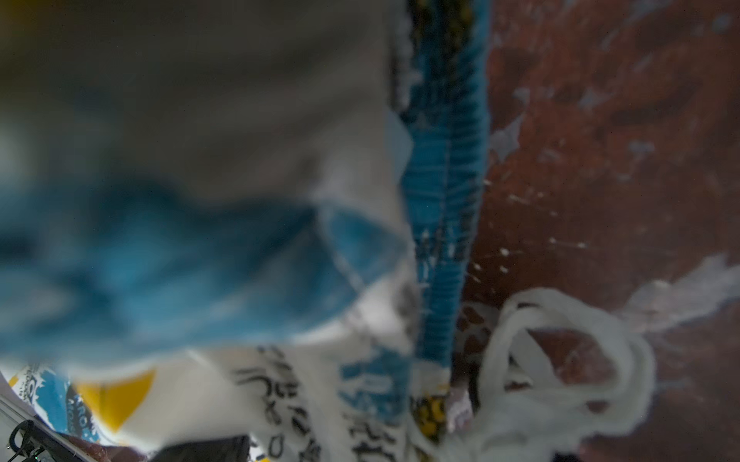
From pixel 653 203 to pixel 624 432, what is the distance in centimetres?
6.7

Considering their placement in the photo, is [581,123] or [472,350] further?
[472,350]

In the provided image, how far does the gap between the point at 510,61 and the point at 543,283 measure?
2.36 inches

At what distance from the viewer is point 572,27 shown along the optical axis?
63 mm

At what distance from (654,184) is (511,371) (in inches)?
2.35

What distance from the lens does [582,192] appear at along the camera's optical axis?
0.070 meters

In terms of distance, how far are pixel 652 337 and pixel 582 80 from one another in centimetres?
6.8

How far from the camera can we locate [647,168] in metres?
0.064

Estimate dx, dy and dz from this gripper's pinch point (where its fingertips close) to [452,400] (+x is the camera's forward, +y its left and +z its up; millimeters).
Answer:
(6, -37, -11)

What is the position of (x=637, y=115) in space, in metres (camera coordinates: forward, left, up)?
(0.062, -0.066, 0.026)

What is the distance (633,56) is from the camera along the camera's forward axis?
0.197 feet

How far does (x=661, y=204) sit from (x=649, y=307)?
0.027 m

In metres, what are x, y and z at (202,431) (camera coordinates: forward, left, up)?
(0.065, 0.040, -0.047)

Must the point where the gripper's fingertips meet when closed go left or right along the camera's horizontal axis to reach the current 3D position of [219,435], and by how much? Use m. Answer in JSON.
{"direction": "left", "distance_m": 0.036}

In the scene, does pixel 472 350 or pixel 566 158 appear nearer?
pixel 566 158

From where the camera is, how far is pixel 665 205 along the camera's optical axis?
0.064m

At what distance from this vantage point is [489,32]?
69 millimetres

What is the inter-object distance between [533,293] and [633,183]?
36mm

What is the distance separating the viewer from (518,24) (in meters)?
0.066

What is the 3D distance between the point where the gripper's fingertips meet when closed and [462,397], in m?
0.041

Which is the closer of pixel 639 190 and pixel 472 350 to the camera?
pixel 639 190

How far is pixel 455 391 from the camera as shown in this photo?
0.326ft

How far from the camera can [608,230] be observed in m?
0.070

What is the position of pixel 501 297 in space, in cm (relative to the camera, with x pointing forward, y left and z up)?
(8.5, -4.6, -2.0)
